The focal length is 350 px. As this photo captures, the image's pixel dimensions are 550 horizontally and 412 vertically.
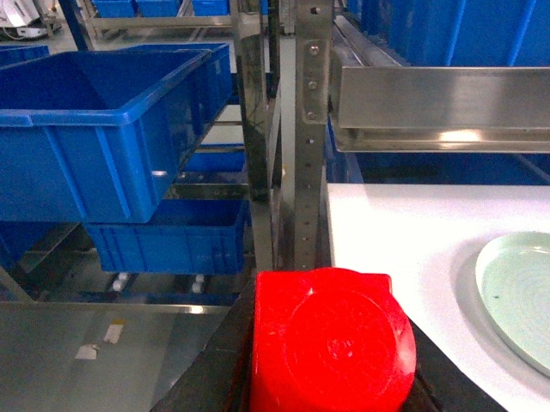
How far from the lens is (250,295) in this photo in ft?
0.27

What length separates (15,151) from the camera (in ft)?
1.39

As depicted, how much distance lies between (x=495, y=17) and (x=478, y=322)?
304 millimetres

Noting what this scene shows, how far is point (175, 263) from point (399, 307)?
0.95 m

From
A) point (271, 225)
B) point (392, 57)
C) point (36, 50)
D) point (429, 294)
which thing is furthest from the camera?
point (36, 50)

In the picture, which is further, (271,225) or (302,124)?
(271,225)

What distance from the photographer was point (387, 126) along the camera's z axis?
409 millimetres

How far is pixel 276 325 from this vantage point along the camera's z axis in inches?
2.68

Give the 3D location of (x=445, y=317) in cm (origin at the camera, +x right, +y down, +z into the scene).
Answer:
(16.3, 10.5, 34.0)

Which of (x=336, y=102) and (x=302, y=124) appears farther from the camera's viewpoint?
(x=302, y=124)

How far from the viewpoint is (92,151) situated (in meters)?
0.42

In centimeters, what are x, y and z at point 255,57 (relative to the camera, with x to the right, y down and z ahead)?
(-3.5, -21.2, 47.4)

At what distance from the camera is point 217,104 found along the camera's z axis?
91.3 centimetres

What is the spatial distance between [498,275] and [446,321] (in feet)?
0.29

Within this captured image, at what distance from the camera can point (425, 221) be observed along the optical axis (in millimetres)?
444

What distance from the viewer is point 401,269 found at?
0.39 meters

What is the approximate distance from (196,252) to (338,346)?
2.960ft

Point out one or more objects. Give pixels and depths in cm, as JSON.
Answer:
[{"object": "red block", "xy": [331, 343], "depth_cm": 6.5}, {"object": "pale green plate", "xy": [520, 291], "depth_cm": 35.6}, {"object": "table", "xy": [404, 232], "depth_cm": 43.0}]
